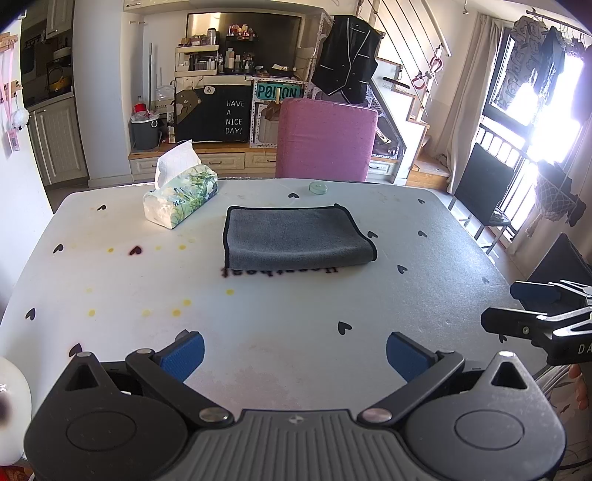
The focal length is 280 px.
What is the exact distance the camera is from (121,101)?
1458 millimetres

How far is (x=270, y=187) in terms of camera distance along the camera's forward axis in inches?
27.96

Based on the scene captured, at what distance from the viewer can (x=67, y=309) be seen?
1.196 ft

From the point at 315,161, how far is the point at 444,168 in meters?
1.735

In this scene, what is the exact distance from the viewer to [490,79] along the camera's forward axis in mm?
1775

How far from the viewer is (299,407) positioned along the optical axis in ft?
1.111

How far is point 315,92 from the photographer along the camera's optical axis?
1.769 m

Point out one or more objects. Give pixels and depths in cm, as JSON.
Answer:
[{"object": "tissue pack", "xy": [181, 196], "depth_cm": 52.9}, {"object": "grey towel", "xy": [296, 236], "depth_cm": 55.9}, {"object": "small round green dish", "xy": [318, 187], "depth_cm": 71.9}, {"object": "pale bench", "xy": [111, 281], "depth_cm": 42.6}, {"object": "pink chair", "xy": [325, 138], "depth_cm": 184.8}]

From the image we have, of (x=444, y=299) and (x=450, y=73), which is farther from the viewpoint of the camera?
(x=450, y=73)

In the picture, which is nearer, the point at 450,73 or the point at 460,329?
the point at 460,329

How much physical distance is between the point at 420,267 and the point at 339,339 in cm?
28.5

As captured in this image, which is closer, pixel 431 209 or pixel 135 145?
pixel 431 209

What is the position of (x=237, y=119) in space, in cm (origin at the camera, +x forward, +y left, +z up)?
(189.3, 44.8, 117.2)

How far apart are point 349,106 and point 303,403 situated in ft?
6.520

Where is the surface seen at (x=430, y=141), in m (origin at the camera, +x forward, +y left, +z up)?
(2.708, -1.595, 1.506)

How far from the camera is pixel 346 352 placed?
0.408 metres

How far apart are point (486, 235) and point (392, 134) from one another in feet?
4.138

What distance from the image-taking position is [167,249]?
502 mm
